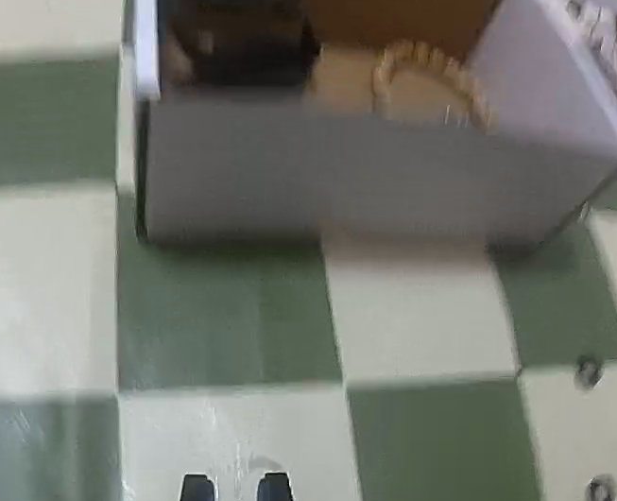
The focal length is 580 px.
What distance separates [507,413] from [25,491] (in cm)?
17.7

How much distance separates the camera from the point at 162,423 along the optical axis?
0.17 meters

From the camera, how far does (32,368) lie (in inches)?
6.74

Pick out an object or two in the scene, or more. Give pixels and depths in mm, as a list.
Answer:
- desk [1, 302]: 179 mm
- box [349, 179]: 194 mm

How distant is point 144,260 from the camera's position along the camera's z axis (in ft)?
0.66

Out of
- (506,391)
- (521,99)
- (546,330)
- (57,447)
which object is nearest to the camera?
(57,447)

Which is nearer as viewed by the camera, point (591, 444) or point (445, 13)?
point (591, 444)

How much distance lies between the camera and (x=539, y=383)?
223mm

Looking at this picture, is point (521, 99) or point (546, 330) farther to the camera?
point (521, 99)

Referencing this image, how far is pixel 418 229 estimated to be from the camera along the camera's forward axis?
0.762ft

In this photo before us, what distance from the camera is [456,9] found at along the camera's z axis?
279mm

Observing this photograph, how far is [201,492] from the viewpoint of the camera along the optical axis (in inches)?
4.26

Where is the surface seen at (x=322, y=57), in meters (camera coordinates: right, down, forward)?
(0.009, -0.098, 0.282)

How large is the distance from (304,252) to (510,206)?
3.39 inches

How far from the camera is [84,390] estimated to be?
0.17 metres

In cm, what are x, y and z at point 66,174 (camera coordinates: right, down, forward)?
(-9.3, -3.2, 21.2)

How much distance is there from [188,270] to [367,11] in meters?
0.16

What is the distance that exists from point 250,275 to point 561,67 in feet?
0.55
